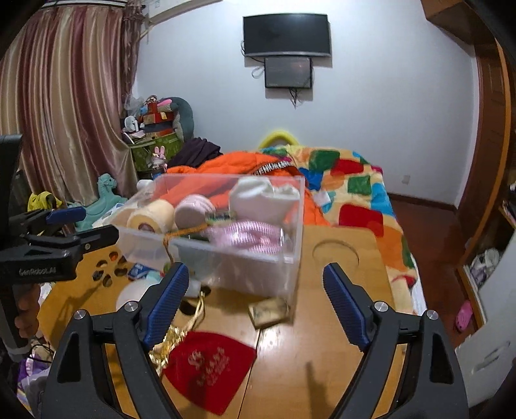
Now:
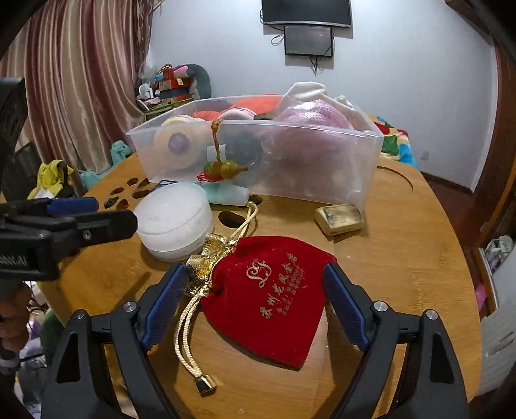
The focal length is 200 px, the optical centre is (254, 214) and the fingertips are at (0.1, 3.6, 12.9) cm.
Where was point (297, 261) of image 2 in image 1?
[223, 352]
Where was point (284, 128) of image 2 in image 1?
[217, 253]
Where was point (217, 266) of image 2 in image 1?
[171, 352]
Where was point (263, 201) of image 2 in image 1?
[211, 293]
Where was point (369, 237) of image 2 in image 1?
[294, 325]
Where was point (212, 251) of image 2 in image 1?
[169, 338]
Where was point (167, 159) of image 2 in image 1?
[138, 240]
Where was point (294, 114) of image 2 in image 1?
[226, 240]
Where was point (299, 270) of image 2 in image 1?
[224, 358]
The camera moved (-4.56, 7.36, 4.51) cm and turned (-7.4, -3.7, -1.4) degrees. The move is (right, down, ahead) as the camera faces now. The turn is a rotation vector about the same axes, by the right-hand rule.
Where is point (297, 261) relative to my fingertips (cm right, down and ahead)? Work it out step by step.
Same point in image 1: (223, 352)
Lens distortion: too large to triangulate
Estimated depth ≈ 11.6 cm
Right of the camera = (x - centre x) × depth / focal length = (297 - 254) × 11.6 / 200 = 2.5 cm
Down from the camera = (y - centre y) × depth / focal length = (261 - 214) × 11.6 / 200 = 2.7 cm
From the fingertips = (right, down, depth) - fingertips = (2.5, 2.7, 11.6) - (0.1, 3.6, 12.9) = (2.4, -0.9, -1.3) cm
If I closed now, would that point be between the fingertips? maybe
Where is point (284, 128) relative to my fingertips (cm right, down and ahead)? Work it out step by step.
Same point in image 1: (217, 253)
Lens distortion: too large to triangulate
Estimated depth ≈ 13.7 cm
Right of the camera ≈ 2.3 cm
Down from the camera ≈ -6.4 cm
From the fingertips = (right, down, depth) - fingertips = (2.3, -6.4, 13.7) - (0.1, 3.6, 12.9) = (2.2, -10.0, 0.8) cm
If I closed now, would that point be between the fingertips? no
